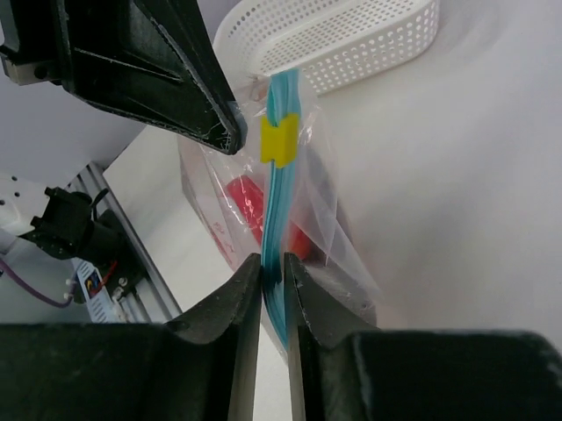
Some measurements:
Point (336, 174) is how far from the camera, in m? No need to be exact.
0.44 m.
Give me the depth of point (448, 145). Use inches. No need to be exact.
15 in.
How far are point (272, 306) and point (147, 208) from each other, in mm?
525 mm.
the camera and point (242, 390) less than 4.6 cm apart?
No.
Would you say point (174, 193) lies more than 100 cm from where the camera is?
No.
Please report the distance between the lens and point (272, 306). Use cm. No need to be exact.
14 cm.
